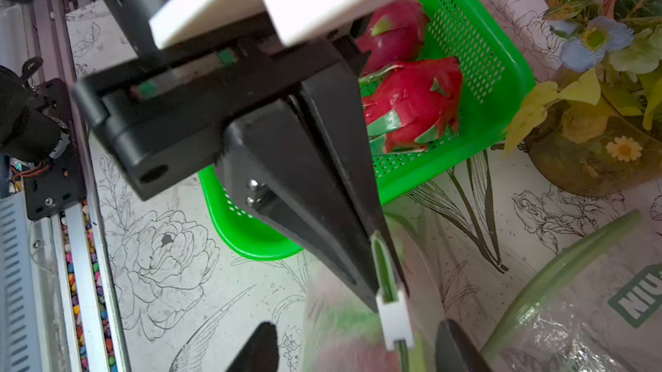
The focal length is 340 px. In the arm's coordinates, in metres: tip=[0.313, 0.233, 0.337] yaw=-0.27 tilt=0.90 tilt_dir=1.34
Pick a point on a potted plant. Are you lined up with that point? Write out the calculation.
Potted plant: pixel (655, 95)
Going straight down, the gripper lands at: (372, 323)
Offset right in the image ≈ 0.235 m
Offset up in the image ≈ 0.159 m
Image right, in the arm's axes = (cos(yaw), sin(yaw)) = (cos(-0.27), sin(-0.27)) = (0.964, -0.267)
Image up, in the arm's axes = (-sin(yaw), cos(yaw)) = (0.267, 0.964)
Move = offset right × image right + offset up × image up = 0.235 × (0.964, -0.267) + 0.159 × (0.267, 0.964) = (0.269, 0.091) m
Target = tip + move = (0.313, 0.233) + (0.269, 0.091) = (0.582, 0.324) m
Distance to move = √(0.269² + 0.091²) = 0.284 m
Lined up (within 0.02 m)? 0.284 ≥ 0.02, so no
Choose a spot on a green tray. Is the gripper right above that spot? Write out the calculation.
Green tray: pixel (464, 33)
Going straight down, the gripper lands at: (372, 323)
Offset right in the image ≈ 0.125 m
Offset up in the image ≈ 0.317 m
Image right, in the arm's axes = (cos(yaw), sin(yaw)) = (cos(-0.27), sin(-0.27)) = (0.964, -0.267)
Image up, in the arm's axes = (-sin(yaw), cos(yaw)) = (0.267, 0.964)
Move = offset right × image right + offset up × image up = 0.125 × (0.964, -0.267) + 0.317 × (0.267, 0.964) = (0.205, 0.272) m
Target = tip + move = (0.313, 0.233) + (0.205, 0.272) = (0.518, 0.505) m
Distance to move = √(0.205² + 0.272²) = 0.341 m
Lined up (within 0.02 m)? 0.341 ≥ 0.02, so no
